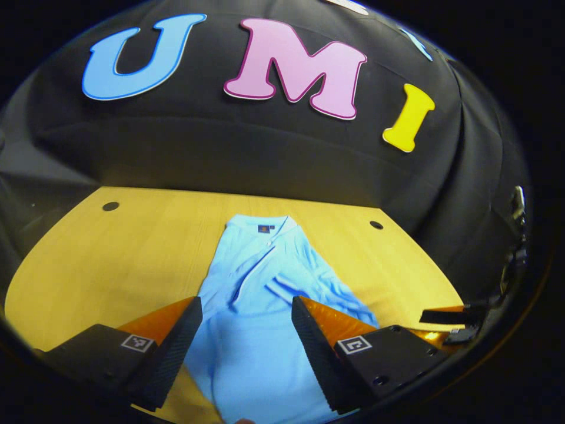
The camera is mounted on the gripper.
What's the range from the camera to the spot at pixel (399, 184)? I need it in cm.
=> About 62.0 cm
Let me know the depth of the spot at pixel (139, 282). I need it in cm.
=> About 20.0 cm
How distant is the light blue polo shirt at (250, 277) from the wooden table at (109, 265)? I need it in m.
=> About 0.247 m
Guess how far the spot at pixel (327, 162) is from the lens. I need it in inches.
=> About 20.4 in
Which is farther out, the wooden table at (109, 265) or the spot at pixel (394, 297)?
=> The spot at pixel (394, 297)
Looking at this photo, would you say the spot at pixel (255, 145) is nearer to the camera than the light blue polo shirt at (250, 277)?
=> No
